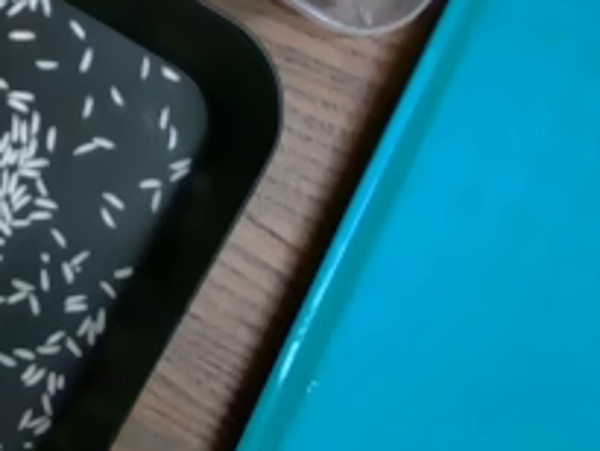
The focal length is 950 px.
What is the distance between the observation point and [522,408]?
307 mm

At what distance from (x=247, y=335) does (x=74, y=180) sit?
0.069 meters

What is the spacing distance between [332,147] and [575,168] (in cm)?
7.6

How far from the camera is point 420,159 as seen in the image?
0.956 ft

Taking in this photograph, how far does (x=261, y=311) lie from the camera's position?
0.929ft

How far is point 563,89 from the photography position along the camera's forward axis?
30.3 cm

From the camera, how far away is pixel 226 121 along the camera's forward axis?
0.267 metres

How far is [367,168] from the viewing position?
27.7cm

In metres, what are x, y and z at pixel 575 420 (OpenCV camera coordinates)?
(0.085, 0.062, 0.312)

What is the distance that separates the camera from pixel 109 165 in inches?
10.41

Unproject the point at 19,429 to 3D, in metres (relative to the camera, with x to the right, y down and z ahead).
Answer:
(-0.080, 0.058, 0.261)

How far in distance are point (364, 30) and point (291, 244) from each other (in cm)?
6.4

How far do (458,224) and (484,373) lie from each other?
0.155 ft

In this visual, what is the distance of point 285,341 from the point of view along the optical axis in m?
0.276

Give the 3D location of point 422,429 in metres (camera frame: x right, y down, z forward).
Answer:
(0.037, 0.063, 0.298)

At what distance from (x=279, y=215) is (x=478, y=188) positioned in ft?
0.200

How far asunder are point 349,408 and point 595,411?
81mm

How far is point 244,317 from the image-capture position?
28.2cm
